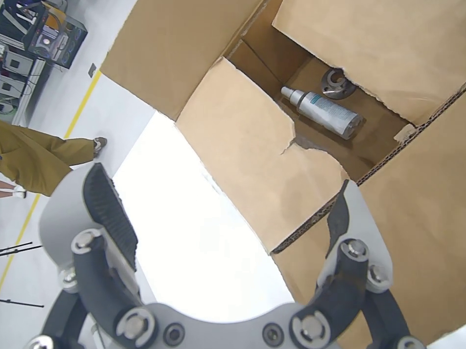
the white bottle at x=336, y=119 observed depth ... 34.2 cm
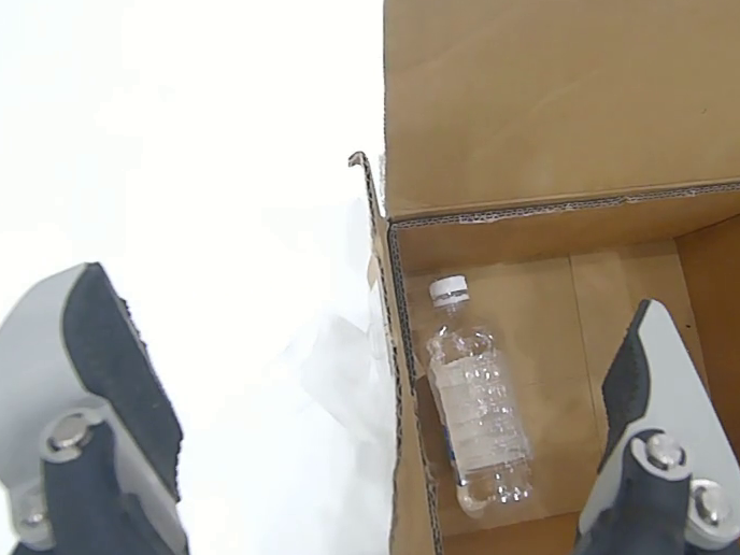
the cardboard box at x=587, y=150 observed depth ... 28.0 cm
